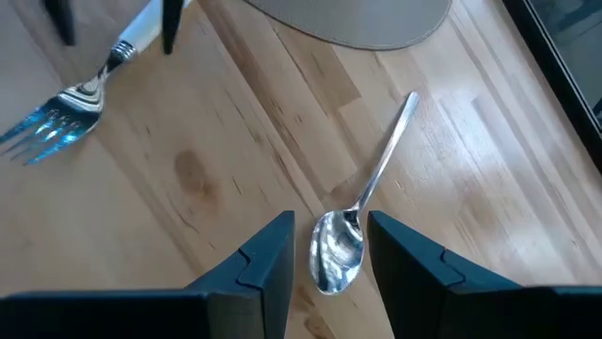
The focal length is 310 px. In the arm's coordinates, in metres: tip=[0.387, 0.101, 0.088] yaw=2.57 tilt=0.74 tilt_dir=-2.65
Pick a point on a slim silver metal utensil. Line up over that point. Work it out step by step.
Slim silver metal utensil: at (63, 119)
Where the gripper would land: (261, 236)
Offset right in the picture ≈ -0.112 m
Offset up in the picture ≈ 0.058 m
Picture right, in the arm's axes = (cos(yaw), sin(yaw)) = (cos(2.57), sin(2.57)) = (-0.841, 0.541)
Picture up, in the arm's axes = (-sin(yaw), cos(yaw)) = (-0.541, -0.841)
Move = offset right * picture right + offset up * picture up = -0.112 * (-0.841, 0.541) + 0.058 * (-0.541, -0.841) = (0.063, -0.109) m
New position = tip + move = (0.387, 0.101) + (0.063, -0.109) = (0.450, -0.008) m
Distance to move = sqrt(0.063^2 + (-0.109)^2) = 0.126 m
Already lined up (within 0.02 m)? 0.126 >= 0.02, so no
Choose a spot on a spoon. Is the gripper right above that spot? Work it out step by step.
Spoon: at (337, 238)
Where the gripper would land: (261, 236)
Offset right in the picture ≈ 0.048 m
Offset up in the picture ≈ 0.000 m
Picture right, in the arm's axes = (cos(yaw), sin(yaw)) = (cos(2.57), sin(2.57)) = (-0.841, 0.541)
Picture up, in the arm's axes = (-sin(yaw), cos(yaw)) = (-0.541, -0.841)
Move = offset right * picture right + offset up * picture up = 0.048 * (-0.841, 0.541) + 0.000 * (-0.541, -0.841) = (-0.040, 0.026) m
New position = tip + move = (0.387, 0.101) + (-0.040, 0.026) = (0.347, 0.127) m
Distance to move = sqrt((-0.040)^2 + 0.026^2) = 0.048 m
Lined up (within 0.02 m)? 0.048 >= 0.02, so no
